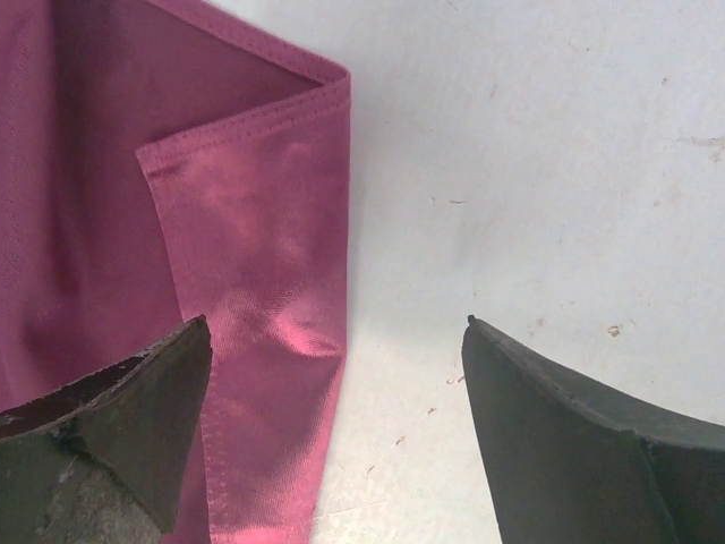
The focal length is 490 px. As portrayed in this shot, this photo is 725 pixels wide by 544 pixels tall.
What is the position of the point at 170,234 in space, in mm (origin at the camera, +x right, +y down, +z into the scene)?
(-63, -13, 158)

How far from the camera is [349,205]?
0.162 meters

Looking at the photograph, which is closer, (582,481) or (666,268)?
(582,481)

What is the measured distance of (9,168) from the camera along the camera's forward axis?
0.493ft

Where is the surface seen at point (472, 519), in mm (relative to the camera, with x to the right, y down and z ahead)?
(40, 91, 180)

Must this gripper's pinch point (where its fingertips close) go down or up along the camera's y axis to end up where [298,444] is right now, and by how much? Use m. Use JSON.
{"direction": "down", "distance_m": 0.044}

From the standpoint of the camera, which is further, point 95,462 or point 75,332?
point 75,332

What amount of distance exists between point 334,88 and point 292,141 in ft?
0.070

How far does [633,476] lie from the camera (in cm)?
6.5

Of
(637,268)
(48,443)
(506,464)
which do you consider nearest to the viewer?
(48,443)

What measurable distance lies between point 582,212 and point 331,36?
102mm

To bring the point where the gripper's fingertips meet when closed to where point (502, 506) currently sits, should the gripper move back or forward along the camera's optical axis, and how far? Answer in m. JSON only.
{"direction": "back", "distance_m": 0.034}

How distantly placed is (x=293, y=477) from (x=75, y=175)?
12.6 centimetres

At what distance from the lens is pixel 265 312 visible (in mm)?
163

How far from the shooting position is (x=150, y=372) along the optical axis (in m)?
0.099

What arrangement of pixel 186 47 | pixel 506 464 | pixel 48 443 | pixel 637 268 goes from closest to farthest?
pixel 48 443 → pixel 506 464 → pixel 186 47 → pixel 637 268

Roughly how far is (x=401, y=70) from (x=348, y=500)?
5.87 inches

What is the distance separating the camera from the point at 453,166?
0.164m

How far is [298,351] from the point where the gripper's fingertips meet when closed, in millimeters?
24

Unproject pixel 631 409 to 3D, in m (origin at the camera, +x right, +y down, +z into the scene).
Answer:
(0.045, 0.023, 0.084)

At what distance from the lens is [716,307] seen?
0.179 metres

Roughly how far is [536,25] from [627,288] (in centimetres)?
9.5

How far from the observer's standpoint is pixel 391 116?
0.160 meters

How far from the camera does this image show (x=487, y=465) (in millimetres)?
126

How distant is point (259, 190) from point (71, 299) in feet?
0.238

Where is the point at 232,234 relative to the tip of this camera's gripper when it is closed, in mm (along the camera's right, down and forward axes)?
(-34, -29, 10)

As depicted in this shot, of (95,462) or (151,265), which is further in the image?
(151,265)
